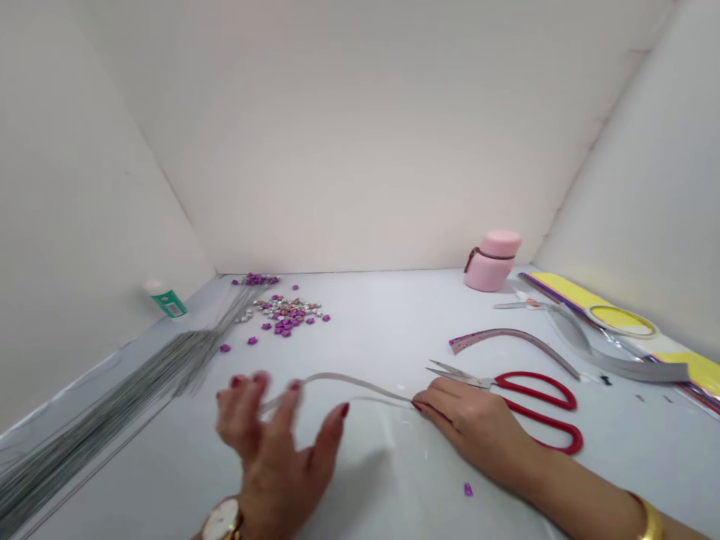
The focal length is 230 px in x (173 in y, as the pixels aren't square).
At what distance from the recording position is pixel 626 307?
0.455m

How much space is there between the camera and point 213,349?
356 mm

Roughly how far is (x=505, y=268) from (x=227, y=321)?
0.546 meters

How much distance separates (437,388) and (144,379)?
14.48 inches

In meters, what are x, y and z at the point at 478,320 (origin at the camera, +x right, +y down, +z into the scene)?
(0.212, 0.121, 0.416)

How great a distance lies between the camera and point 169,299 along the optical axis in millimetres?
387

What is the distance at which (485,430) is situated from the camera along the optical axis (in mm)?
201

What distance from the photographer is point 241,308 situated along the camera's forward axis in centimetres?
44.2

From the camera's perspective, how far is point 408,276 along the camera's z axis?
57.0cm

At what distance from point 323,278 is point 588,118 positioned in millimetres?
684

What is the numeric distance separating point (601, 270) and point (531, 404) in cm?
42.1

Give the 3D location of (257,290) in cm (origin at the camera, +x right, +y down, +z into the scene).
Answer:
(-21.9, 5.8, 50.0)

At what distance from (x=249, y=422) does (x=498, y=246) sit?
0.490 m

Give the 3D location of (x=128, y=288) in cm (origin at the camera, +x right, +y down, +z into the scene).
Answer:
(-37.3, 3.9, 37.8)

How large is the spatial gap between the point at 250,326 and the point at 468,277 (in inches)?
18.11

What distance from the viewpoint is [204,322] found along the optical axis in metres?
0.403

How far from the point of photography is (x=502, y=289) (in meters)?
0.509

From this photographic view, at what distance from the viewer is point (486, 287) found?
499 mm
